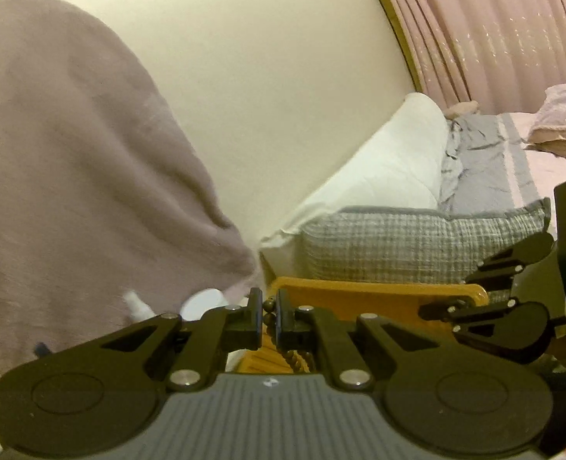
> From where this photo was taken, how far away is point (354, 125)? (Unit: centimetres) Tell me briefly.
Along the camera's viewing axis, point (354, 125) is 91.4 centimetres out.
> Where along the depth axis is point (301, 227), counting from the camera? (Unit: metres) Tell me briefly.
Measured from the camera, point (301, 227) is 0.498 metres away.
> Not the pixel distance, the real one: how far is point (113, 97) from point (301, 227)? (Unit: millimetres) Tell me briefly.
A string stretched from point (113, 97) to point (301, 227) would measure 358 millimetres.
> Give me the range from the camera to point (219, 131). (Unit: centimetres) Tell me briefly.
The z-distance from the camera to point (219, 131) is 48.9 centimetres.
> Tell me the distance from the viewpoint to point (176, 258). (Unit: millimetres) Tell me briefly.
Seen from the camera, point (176, 258) lies at a depth of 366 millimetres.
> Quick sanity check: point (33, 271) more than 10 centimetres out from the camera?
yes
